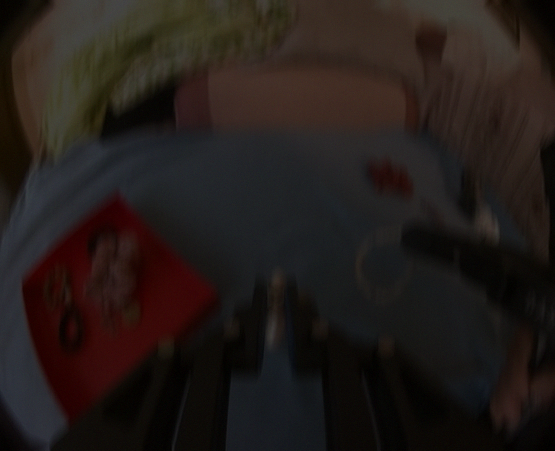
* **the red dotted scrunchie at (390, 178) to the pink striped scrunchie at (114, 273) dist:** 43.6 cm.
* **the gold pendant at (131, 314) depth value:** 18.2 cm.
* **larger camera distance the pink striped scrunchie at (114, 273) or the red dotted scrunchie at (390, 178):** The red dotted scrunchie.
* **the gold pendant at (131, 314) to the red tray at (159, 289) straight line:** 4.5 cm.
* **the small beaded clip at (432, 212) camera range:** 32.2 cm.
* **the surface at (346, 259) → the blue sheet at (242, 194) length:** 18.2 cm.
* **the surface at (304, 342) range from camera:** 7.5 cm.
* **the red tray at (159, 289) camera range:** 21.0 cm.
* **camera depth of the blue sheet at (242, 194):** 32.5 cm.
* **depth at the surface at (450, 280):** 23.3 cm.
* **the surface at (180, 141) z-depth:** 43.5 cm.
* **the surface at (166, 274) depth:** 22.3 cm.
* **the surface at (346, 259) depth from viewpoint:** 25.7 cm.
